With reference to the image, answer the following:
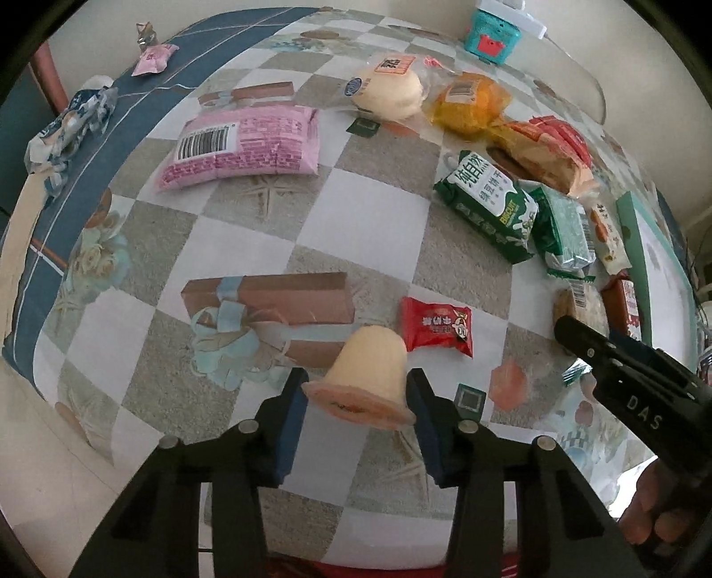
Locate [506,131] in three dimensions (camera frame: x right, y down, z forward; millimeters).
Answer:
(126, -145, 167)

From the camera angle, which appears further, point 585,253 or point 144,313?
point 585,253

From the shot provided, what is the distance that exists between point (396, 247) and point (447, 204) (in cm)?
5.2

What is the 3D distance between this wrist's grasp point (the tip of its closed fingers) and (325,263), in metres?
0.060

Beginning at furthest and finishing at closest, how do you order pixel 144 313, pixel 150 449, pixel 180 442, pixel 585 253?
pixel 585 253 → pixel 144 313 → pixel 150 449 → pixel 180 442

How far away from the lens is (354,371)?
0.101m

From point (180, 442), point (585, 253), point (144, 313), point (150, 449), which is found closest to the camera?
point (180, 442)

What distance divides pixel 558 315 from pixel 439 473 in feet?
0.500

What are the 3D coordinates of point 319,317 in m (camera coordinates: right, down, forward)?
(-0.018, 0.006, 0.135)

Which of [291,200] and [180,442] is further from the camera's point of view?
[291,200]

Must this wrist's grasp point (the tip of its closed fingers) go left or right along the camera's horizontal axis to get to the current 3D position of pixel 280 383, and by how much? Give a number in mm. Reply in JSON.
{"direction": "left", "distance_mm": 35}

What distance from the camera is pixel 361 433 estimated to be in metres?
0.121

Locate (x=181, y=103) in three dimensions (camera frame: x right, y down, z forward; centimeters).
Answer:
(-16.6, -19.4, 16.6)

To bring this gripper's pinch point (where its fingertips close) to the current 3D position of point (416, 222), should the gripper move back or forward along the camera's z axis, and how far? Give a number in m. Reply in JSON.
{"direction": "forward", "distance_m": 0.026}

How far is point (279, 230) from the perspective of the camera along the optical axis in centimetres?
14.4

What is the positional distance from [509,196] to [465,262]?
0.054m

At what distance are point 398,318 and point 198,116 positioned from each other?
0.230 m

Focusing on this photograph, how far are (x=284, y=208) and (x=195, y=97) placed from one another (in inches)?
7.21

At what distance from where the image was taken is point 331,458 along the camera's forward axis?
0.382 feet

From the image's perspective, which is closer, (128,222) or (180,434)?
(180,434)

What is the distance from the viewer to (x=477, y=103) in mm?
148

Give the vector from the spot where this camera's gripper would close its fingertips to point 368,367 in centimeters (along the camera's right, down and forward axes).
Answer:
(0.5, -1.1, -2.7)

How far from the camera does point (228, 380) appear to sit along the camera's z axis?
0.121 metres

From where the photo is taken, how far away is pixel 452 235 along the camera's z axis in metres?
0.157

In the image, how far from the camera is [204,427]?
0.367ft

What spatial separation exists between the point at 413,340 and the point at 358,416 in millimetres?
46

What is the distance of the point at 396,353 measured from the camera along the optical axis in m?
0.113
